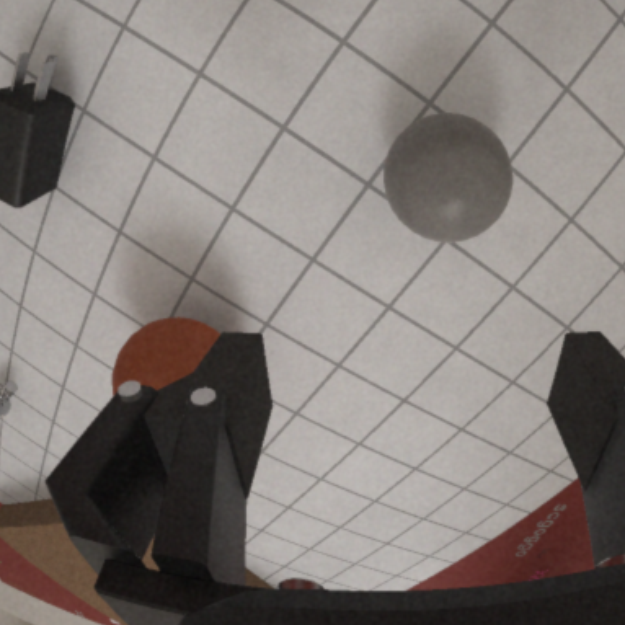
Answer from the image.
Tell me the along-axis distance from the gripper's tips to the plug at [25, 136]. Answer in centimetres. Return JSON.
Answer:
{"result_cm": 5}
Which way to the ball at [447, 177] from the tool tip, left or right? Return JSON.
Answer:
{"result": "right"}
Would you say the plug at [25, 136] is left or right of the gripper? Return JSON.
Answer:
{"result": "left"}
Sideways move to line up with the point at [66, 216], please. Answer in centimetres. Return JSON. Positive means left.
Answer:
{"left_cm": 15}
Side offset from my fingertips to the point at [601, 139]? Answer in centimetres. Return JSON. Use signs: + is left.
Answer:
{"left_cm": -8}
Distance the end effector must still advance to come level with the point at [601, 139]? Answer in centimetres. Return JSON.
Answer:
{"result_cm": 9}
